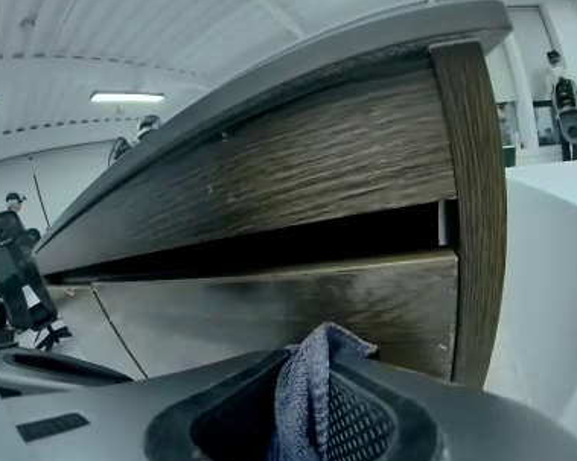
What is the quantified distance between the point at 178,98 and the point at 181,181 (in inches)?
194.39

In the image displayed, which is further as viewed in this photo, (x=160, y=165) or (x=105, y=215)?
(x=105, y=215)

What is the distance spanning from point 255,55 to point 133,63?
1.839 m

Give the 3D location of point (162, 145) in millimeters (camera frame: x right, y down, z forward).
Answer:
(-72, -48, 118)

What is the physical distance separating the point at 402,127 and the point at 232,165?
7.9cm

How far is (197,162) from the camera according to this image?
0.116 metres

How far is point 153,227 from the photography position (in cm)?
14.4

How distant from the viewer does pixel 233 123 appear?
10.7 cm

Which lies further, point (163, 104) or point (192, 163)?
point (163, 104)

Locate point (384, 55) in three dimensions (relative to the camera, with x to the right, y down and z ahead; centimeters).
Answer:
(3.6, -6.7, 7.2)

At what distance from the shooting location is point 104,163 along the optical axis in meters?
3.810

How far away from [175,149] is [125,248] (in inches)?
3.66

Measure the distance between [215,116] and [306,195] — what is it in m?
0.061

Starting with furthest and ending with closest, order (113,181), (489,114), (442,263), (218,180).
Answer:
(113,181) → (218,180) → (442,263) → (489,114)

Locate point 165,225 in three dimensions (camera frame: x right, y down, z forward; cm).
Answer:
(-7.9, -0.3, 13.8)

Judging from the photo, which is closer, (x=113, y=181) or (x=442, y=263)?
(x=442, y=263)

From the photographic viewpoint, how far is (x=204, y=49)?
9.106 feet

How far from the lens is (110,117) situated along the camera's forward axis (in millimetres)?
3642

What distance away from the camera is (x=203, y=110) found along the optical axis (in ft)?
0.354

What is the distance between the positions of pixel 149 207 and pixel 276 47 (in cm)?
407.1

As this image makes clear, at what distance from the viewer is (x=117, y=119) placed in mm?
3853

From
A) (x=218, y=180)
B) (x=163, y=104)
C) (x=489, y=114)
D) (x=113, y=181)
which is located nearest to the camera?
(x=489, y=114)

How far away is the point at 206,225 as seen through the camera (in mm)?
124
